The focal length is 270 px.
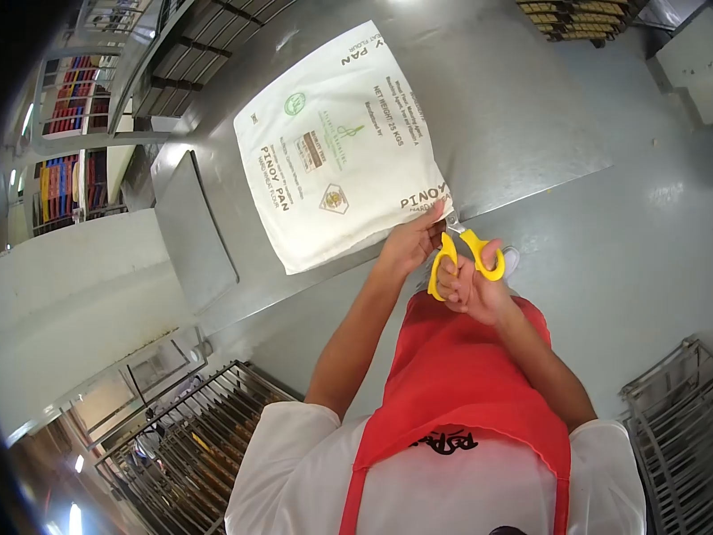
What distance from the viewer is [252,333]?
7.796 ft

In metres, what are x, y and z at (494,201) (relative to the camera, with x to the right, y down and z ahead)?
(0.230, -0.116, 0.415)

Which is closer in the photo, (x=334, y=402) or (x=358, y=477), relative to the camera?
(x=358, y=477)

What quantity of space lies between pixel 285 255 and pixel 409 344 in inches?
13.41

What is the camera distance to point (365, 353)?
0.418 metres

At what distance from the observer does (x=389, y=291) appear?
420 millimetres

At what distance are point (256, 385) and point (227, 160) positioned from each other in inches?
97.15

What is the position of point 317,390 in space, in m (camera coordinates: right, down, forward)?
(-0.065, 0.189, 0.394)

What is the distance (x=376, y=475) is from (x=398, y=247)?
312 millimetres

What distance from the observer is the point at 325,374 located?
0.399 m

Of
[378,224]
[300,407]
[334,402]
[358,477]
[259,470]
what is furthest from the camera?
[378,224]

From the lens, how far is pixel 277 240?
61.0cm

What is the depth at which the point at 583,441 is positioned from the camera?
194 millimetres

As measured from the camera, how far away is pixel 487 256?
321 millimetres

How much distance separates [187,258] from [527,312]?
3.323 ft

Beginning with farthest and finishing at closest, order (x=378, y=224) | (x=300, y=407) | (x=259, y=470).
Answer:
1. (x=378, y=224)
2. (x=300, y=407)
3. (x=259, y=470)

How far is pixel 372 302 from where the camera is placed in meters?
0.414

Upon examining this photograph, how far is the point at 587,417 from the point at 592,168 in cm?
41.2

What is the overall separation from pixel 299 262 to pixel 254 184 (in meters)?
0.226

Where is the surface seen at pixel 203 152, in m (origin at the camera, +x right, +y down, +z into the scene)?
(-0.477, -0.350, 0.691)

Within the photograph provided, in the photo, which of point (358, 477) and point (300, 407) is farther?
point (300, 407)

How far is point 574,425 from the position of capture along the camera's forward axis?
0.244m
